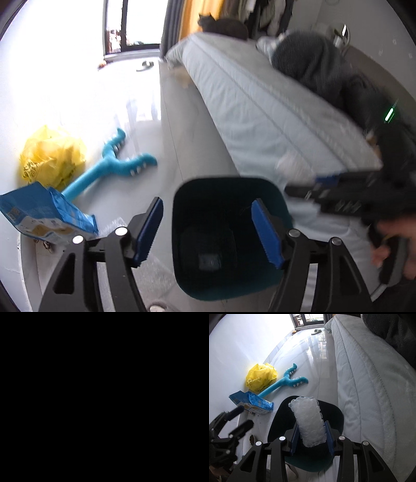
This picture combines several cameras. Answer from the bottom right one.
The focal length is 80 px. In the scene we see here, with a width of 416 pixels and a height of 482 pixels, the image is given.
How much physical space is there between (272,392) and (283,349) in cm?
78.2

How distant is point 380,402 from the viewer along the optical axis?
0.265 ft

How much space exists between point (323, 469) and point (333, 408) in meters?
0.190

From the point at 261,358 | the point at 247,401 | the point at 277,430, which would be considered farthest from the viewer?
the point at 261,358

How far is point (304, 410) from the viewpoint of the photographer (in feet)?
0.344

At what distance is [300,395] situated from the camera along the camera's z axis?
611 mm

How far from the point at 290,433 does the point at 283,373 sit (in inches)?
30.90

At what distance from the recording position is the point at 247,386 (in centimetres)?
64.4

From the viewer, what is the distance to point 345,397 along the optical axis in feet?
0.645

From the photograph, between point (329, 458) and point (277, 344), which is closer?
point (329, 458)

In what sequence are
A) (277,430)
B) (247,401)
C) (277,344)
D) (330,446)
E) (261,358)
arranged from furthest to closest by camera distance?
(277,344)
(261,358)
(247,401)
(277,430)
(330,446)

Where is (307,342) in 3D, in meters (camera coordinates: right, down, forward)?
(-0.067, -0.805, 0.994)

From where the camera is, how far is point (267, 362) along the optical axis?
2.980 ft

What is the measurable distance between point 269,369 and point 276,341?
736 mm

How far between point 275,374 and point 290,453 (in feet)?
2.614

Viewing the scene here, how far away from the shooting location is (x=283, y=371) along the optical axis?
784 mm

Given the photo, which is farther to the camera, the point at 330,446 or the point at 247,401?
the point at 247,401

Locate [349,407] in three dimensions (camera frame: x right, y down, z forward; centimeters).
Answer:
(8.1, 1.9, 16.5)

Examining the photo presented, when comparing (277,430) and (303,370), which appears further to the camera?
(303,370)

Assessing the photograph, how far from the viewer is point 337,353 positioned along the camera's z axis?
32.9 cm

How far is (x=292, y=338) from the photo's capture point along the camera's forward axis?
4.023ft

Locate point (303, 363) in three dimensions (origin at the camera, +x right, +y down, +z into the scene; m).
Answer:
(-0.090, -0.356, 0.781)

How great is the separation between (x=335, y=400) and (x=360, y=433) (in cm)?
44.4
